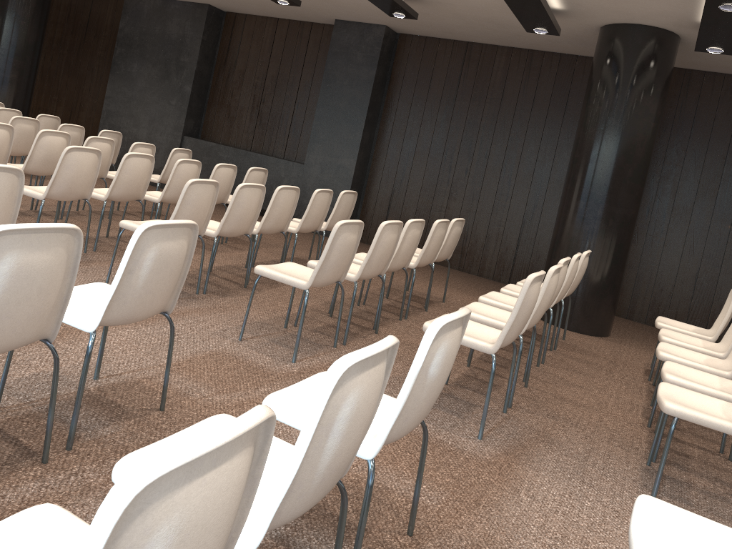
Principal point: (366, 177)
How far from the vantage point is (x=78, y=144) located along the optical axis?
7797 millimetres

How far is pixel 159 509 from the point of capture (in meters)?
0.81

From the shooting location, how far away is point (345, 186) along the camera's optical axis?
29.7 feet

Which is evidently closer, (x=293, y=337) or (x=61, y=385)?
(x=61, y=385)

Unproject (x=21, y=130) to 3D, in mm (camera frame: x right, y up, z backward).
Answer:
(-3876, 531, -7041)

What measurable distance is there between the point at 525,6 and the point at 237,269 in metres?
3.58

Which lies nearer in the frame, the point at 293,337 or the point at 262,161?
the point at 293,337

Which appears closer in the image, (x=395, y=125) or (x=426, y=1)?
(x=426, y=1)

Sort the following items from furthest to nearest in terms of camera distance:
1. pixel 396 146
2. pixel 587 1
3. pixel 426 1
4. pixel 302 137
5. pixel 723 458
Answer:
1. pixel 302 137
2. pixel 396 146
3. pixel 426 1
4. pixel 587 1
5. pixel 723 458

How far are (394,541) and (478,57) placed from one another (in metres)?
7.29

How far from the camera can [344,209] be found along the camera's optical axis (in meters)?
6.59

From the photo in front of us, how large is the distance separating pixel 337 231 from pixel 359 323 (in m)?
1.39

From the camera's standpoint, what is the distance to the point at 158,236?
2.45 metres

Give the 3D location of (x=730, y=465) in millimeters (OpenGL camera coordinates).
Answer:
(2120, -1676, -3647)

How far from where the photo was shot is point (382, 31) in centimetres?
894

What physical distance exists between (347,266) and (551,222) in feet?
15.7

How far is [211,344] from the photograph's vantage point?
3768mm

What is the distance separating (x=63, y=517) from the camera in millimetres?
1270

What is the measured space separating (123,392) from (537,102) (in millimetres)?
6732

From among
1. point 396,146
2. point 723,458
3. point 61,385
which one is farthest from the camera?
point 396,146

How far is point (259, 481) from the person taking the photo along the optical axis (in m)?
1.09

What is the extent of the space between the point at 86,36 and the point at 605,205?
1012 centimetres

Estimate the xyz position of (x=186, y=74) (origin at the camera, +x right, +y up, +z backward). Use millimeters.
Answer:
(-2975, 1712, -10410)
